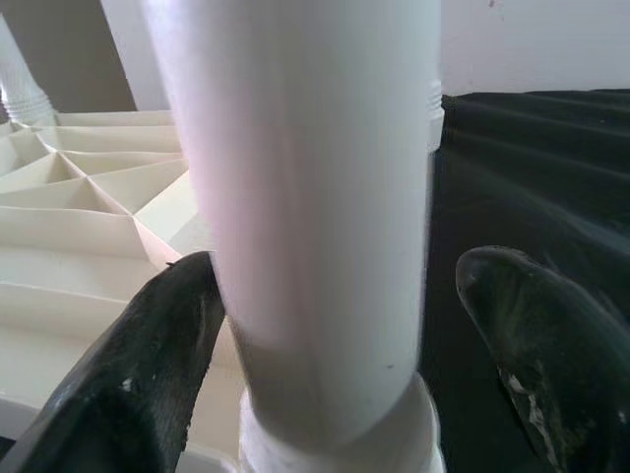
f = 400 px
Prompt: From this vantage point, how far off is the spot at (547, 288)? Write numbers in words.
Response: seven centimetres

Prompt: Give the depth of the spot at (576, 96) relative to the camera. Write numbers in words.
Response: forty-seven centimetres

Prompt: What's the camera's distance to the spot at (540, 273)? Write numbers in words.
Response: eight centimetres

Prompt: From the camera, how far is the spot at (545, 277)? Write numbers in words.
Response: eight centimetres

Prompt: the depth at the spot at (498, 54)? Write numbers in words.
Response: forty-seven centimetres

